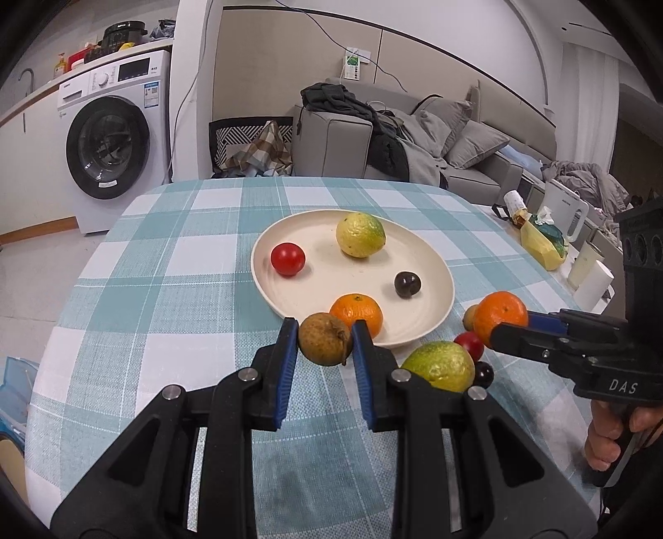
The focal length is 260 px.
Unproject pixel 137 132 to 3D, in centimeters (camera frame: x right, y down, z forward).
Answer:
(-78.4, -53.5, 75.1)

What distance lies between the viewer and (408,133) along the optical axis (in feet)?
3.80

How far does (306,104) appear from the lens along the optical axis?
1.04 metres

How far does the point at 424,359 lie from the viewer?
0.460 feet

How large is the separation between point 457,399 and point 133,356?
213mm

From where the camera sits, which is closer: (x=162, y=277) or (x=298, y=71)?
(x=162, y=277)

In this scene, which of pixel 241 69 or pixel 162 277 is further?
pixel 241 69

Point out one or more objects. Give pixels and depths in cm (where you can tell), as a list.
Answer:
- plate [439,309]: 21.2 cm
- brown fruit [324,339]: 10.9 cm
- washing machine [114,140]

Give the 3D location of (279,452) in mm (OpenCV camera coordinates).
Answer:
(-27, 116, 120)

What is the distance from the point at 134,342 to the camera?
0.16 m

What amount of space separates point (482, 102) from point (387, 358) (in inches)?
97.45

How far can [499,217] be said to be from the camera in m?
0.75

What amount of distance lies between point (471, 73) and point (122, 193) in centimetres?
264.6

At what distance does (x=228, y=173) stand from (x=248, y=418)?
5.479ft

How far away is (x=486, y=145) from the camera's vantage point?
126.6cm

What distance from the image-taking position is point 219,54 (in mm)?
1084

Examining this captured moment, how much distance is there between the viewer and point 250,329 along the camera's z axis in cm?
19.3

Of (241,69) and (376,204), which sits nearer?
(376,204)
